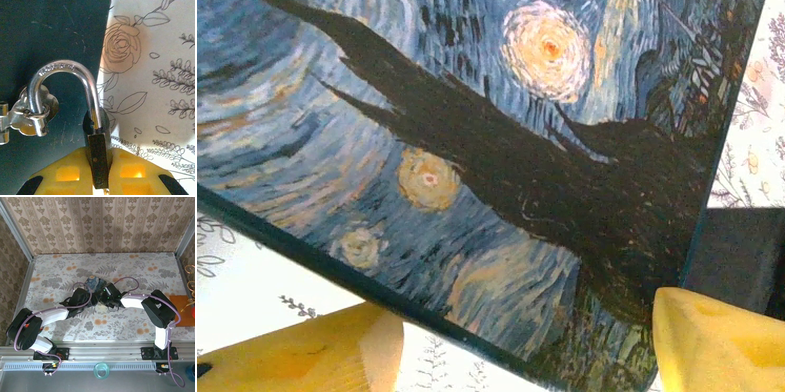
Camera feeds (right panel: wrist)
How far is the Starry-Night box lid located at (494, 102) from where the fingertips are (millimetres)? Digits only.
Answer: 49
